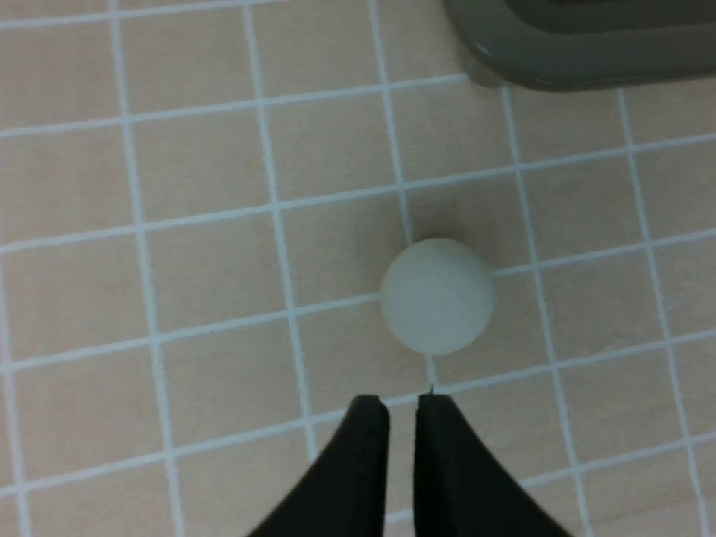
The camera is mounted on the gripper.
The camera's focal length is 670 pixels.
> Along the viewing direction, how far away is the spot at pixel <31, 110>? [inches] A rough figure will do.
about 10 inches
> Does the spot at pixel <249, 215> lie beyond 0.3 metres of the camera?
nope
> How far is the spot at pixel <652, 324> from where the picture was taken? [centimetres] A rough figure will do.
about 27 centimetres
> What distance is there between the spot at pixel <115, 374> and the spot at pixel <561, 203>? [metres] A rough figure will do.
about 0.18 metres
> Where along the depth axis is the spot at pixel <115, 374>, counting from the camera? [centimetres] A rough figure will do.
about 24 centimetres
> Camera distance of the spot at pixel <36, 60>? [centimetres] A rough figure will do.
about 25 centimetres
